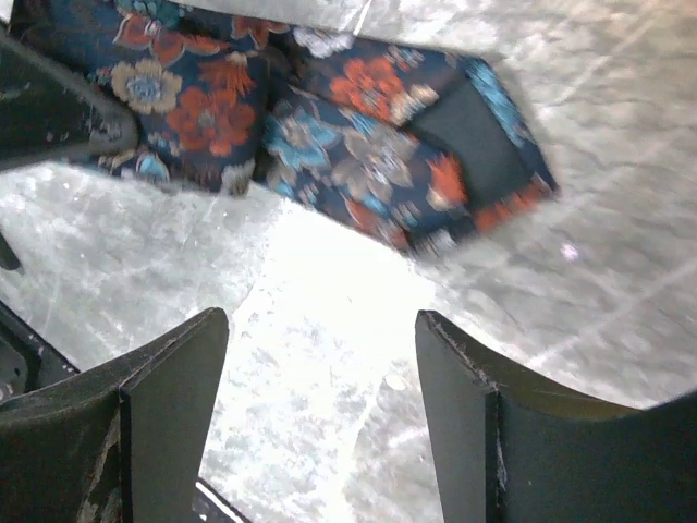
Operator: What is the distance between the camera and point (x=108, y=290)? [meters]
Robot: About 0.292 m.
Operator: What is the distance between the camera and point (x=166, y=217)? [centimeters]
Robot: About 26.0 cm.
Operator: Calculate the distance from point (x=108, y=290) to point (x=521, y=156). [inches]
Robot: About 9.9 in.
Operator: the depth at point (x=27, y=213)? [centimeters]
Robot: About 31.2 cm.
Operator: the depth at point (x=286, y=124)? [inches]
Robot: About 8.0 in.
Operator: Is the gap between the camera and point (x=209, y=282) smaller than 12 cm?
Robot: No.
